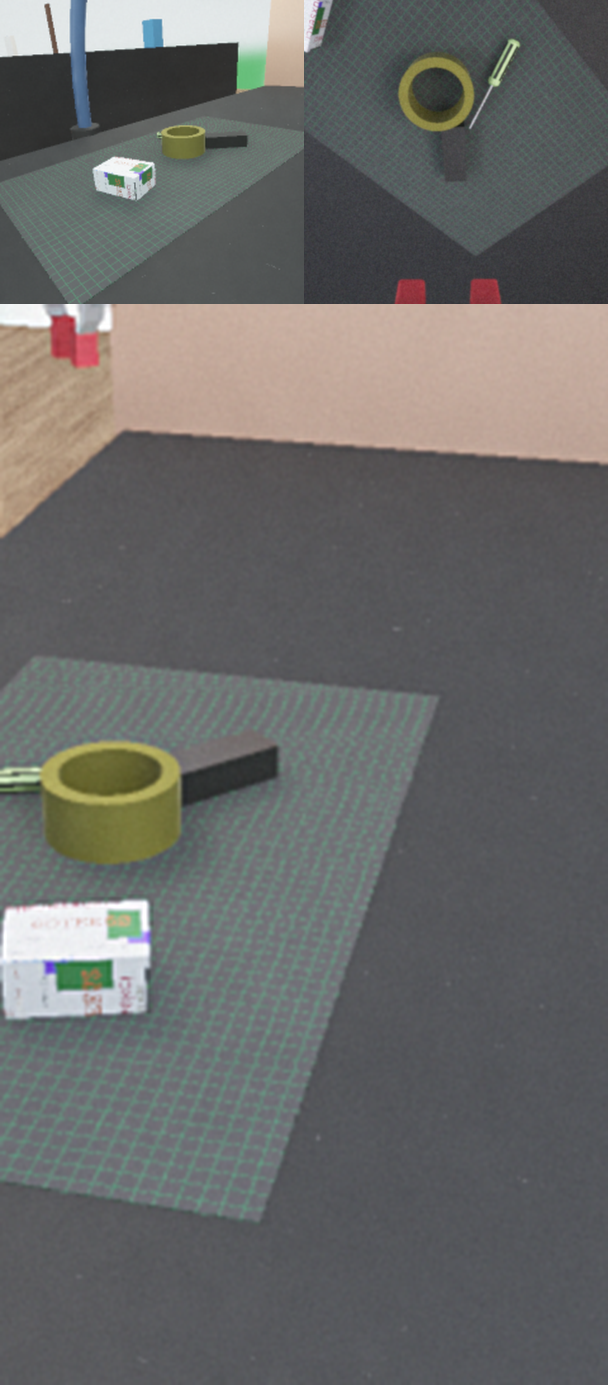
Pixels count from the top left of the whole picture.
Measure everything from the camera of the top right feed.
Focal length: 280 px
Of the surface at (542,259) and the block seen at (454,153), which is a longer way from the camera? Reply in plain English.
I think the surface at (542,259).
For the screwdriver seen at (500,69) and the surface at (556,287), which is farther from the camera? Reply in plain English.
The surface at (556,287), I'd say.
Estimate the distance from the camera to the surface at (569,57). Reply in plain English.
Roughly 39.9 cm from the viewpoint.
Is the surface at (327,152) farther from the camera than the surface at (426,264), or is it the other way around? Reply in plain English.
The surface at (426,264) is more distant.
Q: distance between the block seen at (454,153) and the screwdriver seen at (500,69)? Reply in plain English.
Somewhere around 14.1 cm.
Not the pixel distance, the real one: how far is the surface at (556,287) from the surface at (426,264)? Reply in plain English.
approx 29.6 cm
